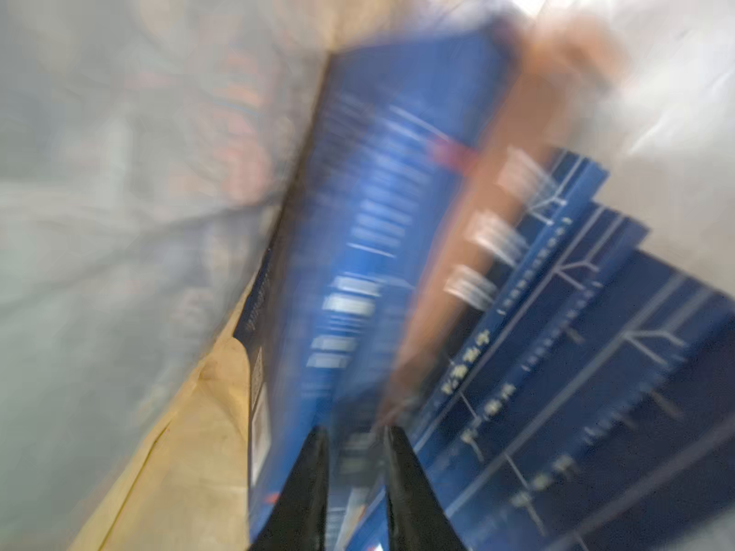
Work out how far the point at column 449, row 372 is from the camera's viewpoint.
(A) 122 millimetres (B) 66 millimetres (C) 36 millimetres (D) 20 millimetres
(A) 122 millimetres
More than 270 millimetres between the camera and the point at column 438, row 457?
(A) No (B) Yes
(A) No
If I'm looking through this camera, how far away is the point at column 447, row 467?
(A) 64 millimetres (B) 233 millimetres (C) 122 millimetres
(C) 122 millimetres
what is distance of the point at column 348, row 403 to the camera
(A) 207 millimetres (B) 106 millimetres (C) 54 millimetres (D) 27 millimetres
(B) 106 millimetres
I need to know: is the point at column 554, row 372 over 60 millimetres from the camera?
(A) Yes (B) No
(A) Yes
